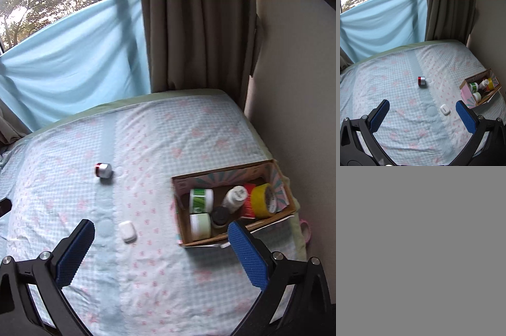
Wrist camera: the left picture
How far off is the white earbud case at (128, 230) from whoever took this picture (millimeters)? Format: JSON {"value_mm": 419}
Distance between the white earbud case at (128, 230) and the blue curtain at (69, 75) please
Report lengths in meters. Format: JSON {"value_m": 1.009}
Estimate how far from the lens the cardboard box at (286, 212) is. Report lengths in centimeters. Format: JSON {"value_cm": 32.4}
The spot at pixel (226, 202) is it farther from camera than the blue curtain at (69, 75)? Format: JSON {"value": false}
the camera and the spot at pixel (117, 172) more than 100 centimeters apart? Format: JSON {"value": false}
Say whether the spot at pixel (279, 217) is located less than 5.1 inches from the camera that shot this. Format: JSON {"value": false}
